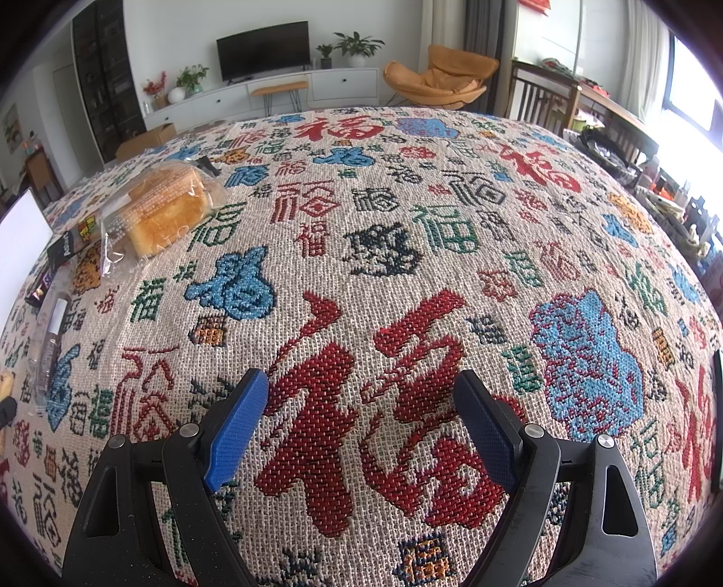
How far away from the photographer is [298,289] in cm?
14.9

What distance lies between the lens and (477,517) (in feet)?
0.251

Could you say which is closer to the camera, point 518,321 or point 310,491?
point 310,491

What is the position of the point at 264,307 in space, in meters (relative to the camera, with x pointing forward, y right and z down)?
(0.142, -0.049, 0.004)

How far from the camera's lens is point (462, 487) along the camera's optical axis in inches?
3.39

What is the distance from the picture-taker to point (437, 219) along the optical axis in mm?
182

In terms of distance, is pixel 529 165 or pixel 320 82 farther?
pixel 320 82

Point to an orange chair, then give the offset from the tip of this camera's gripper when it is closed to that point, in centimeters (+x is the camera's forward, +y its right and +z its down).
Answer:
(436,78), offset (140.8, 58.4, -167.7)

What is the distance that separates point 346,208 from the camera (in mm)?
192

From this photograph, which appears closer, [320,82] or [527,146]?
[527,146]

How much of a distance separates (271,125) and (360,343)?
37.9 cm

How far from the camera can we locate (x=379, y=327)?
133 millimetres

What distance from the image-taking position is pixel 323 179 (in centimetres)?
22.3

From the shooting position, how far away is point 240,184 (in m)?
0.228

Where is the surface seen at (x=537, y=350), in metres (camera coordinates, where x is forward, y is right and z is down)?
(0.122, 0.094, 0.027)

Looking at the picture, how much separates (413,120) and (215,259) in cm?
34.7

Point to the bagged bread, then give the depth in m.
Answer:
(165, 209), 0.154 m

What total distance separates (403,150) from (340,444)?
10.97 inches

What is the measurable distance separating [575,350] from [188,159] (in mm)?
453
